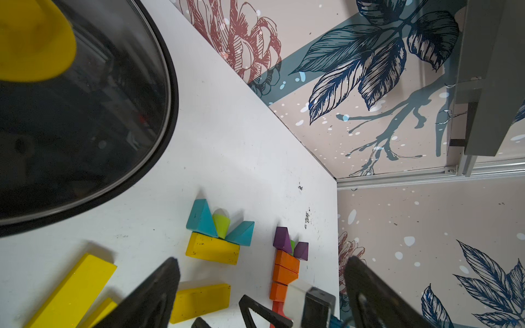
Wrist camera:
Question: How far apart are the fingertips and the orange block seen at (285, 260)?
Answer: Roughly 36.8cm

